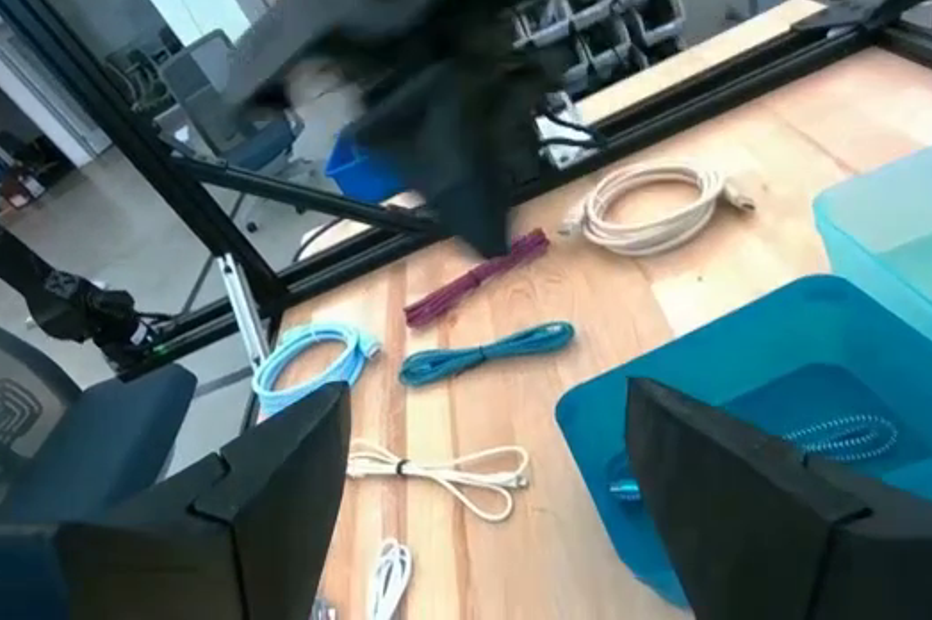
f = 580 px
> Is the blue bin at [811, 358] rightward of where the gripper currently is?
Yes
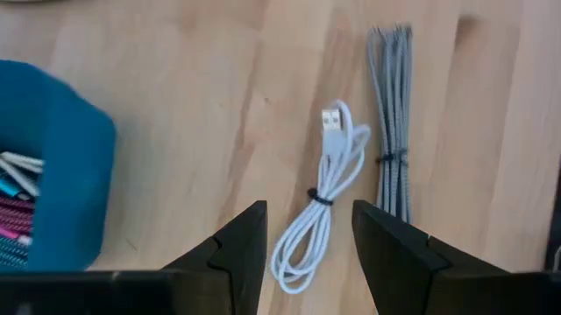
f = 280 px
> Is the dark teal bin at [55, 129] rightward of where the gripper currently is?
No
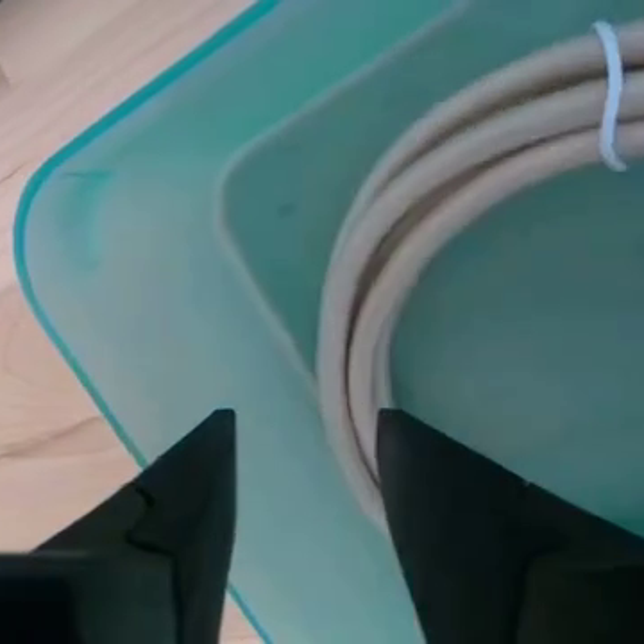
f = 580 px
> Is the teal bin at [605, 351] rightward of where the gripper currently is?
Yes
